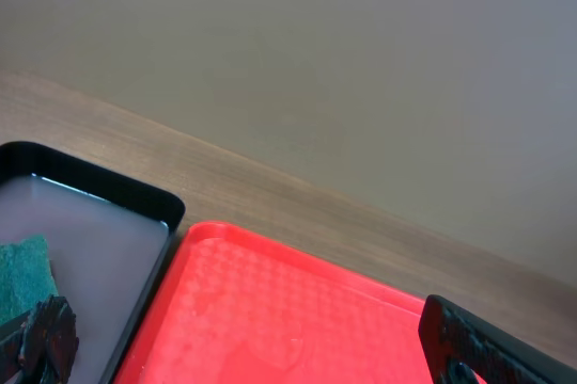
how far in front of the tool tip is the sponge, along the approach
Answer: 4.2in
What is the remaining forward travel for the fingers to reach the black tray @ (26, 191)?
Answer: 9.1in
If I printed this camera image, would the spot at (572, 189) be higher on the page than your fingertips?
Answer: yes
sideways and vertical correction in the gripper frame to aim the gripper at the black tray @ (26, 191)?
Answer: left: 8.5in, down: 2.9in
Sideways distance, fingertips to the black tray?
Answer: left: 8.5in
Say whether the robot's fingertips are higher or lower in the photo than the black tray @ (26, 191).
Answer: lower
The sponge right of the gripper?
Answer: no
